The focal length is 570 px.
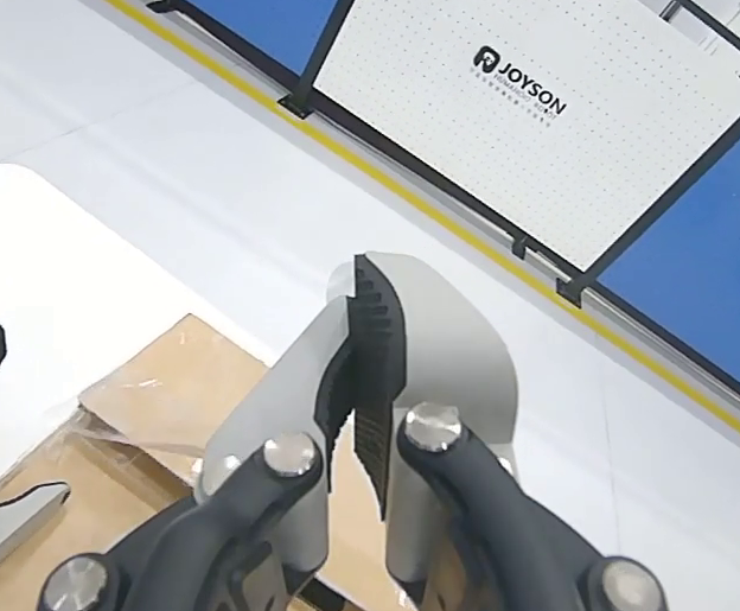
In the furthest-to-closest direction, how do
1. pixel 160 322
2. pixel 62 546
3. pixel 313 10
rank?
pixel 313 10
pixel 160 322
pixel 62 546

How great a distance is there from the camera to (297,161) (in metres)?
2.137

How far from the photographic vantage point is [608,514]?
5.664ft

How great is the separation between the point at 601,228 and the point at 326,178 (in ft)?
4.017

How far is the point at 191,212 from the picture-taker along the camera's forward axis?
167.3cm

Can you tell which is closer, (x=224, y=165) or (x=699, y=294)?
(x=224, y=165)

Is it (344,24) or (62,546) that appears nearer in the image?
(62,546)

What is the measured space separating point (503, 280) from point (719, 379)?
4.200 ft

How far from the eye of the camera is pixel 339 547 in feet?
1.135

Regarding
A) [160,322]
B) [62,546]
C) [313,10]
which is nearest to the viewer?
[62,546]

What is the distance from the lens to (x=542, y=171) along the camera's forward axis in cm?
241.7

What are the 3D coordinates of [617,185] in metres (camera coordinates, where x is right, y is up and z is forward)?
(1.007, 0.467, 2.363)

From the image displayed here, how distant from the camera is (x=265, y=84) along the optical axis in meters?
2.434

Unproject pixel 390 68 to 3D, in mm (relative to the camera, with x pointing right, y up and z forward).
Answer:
(61, 948, 2328)

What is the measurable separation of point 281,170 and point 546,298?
3.977 ft

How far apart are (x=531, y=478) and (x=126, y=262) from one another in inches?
54.07

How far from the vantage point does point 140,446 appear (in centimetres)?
32.3

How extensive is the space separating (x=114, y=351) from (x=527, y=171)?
217.3cm

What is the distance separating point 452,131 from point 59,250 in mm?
2059

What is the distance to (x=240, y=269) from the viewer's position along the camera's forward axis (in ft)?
5.318

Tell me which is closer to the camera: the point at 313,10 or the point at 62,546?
the point at 62,546

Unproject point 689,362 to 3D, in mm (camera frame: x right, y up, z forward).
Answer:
(1503, -304, 2751)

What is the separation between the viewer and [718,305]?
252.9cm
